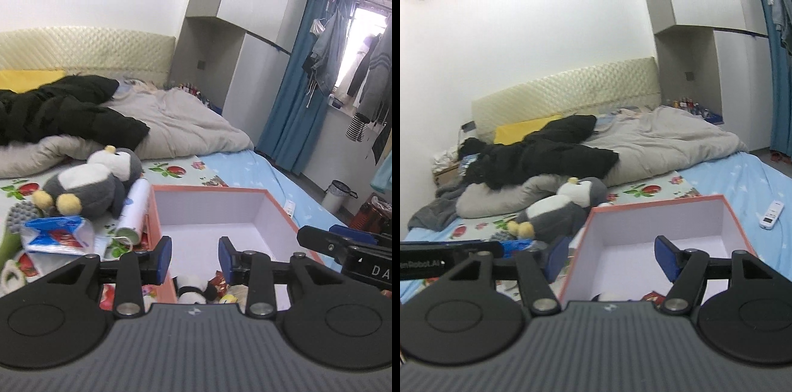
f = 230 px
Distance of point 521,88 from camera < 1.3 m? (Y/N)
N
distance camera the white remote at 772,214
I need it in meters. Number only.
0.47
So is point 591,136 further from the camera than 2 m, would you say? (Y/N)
N
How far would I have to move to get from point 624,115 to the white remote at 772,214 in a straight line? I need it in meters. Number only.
1.00
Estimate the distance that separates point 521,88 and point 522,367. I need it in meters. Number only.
2.16
